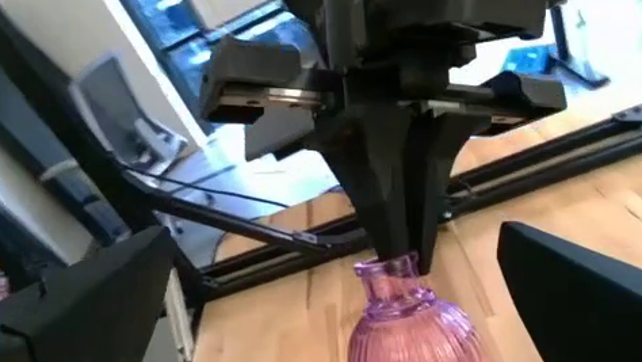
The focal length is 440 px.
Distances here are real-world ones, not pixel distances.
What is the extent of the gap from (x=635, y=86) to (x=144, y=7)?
3.476m

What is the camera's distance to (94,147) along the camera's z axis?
569mm

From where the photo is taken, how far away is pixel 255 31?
328.6 centimetres

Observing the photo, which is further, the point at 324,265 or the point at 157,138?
the point at 157,138

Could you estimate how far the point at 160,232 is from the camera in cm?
9.8

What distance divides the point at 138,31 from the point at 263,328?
3.363 m

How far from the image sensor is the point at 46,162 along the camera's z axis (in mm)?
2669

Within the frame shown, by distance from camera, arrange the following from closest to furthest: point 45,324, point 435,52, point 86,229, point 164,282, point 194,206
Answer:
1. point 45,324
2. point 164,282
3. point 435,52
4. point 194,206
5. point 86,229

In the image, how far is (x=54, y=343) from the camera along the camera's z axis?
61mm

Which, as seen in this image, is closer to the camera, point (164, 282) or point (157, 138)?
point (164, 282)

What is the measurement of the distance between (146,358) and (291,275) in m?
0.263

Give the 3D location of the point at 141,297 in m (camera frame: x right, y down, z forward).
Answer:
(-0.037, 0.024, 0.088)

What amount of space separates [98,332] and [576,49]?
2.933 m

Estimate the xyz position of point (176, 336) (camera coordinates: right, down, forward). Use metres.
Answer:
(-0.221, 0.237, 0.661)

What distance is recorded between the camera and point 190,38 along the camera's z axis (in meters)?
3.457

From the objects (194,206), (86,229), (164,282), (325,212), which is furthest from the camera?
(86,229)

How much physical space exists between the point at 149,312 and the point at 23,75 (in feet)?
1.794

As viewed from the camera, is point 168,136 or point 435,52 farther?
point 168,136

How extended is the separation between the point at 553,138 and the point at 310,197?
1.391 ft

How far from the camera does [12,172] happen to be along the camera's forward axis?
257.8 cm

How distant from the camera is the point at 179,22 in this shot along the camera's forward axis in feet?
11.157

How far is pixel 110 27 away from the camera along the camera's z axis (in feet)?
10.508

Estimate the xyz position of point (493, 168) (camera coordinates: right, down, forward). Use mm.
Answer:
(263, -19, 685)
